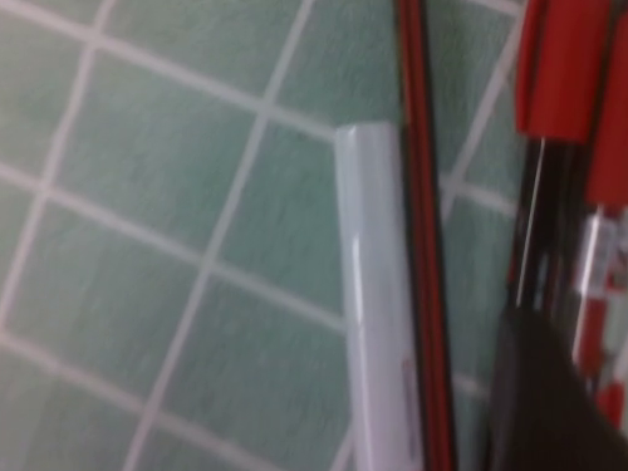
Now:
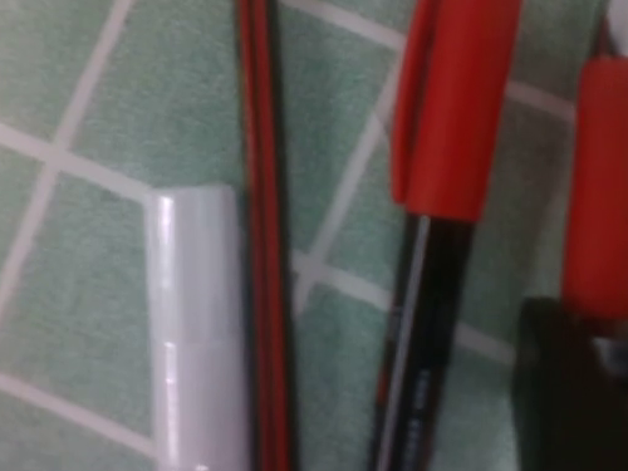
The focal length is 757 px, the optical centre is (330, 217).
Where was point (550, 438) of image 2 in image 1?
on the gripper
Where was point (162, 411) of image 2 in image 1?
[349, 285]
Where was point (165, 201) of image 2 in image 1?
[349, 132]
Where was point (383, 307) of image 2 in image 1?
[508, 212]
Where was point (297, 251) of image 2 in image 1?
[442, 172]
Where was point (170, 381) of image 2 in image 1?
[356, 262]
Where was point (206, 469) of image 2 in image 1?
[382, 325]
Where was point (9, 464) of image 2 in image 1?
[236, 331]
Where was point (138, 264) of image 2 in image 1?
[325, 185]
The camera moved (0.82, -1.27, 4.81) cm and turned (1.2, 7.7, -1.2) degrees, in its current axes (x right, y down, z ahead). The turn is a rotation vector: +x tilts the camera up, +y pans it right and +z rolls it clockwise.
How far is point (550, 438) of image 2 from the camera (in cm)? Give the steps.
Match in image 1: it moves with the camera, so can't triangulate
Estimated depth ~ 7.6 cm
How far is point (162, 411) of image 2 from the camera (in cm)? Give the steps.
Match in image 1: (349, 285)
Lens distortion: small
With the camera's turn undone = (349, 285) rotated by (-1.2, -7.7, 1.2) degrees = (245, 301)
Parallax in y = 301 - 411 = -110 px
Pixels from centre = 301 - 217 = 84 px
Depth = (focal length * move down - pixels from centre * move ahead) / parallax = (757 * (-1.27) - 84 * 4.81) / (-110) = (-961.39 - 404.04) / (-110) = -1365.43 / (-110) = 12.4 cm
